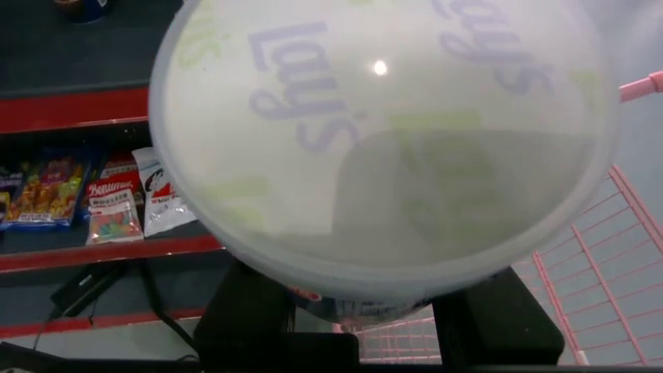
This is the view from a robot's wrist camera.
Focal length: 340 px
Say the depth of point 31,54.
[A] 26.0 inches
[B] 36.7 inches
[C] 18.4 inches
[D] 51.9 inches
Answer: C
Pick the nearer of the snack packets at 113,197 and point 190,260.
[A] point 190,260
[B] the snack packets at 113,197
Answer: B
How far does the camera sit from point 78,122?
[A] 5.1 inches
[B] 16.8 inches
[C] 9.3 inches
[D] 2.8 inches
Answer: B
